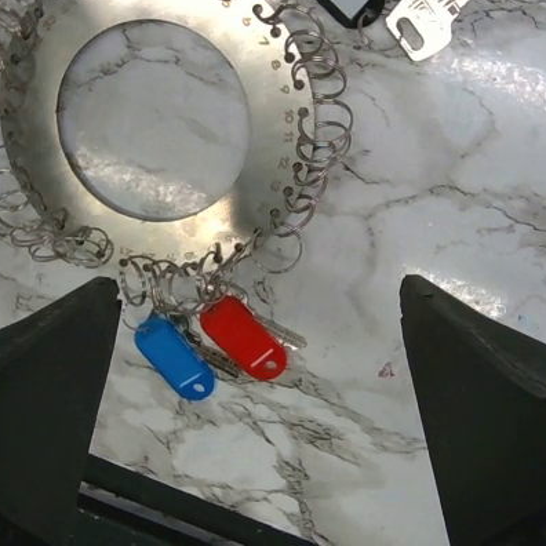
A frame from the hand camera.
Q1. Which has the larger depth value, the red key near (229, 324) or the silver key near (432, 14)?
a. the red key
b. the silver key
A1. a

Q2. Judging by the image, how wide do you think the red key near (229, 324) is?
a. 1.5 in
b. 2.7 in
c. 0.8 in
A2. c

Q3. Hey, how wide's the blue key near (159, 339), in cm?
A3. 2.1 cm

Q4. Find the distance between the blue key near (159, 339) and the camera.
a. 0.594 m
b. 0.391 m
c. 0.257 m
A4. c

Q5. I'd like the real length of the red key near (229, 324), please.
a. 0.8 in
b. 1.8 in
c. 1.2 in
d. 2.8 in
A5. b

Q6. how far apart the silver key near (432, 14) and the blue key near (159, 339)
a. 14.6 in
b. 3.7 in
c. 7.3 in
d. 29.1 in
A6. c

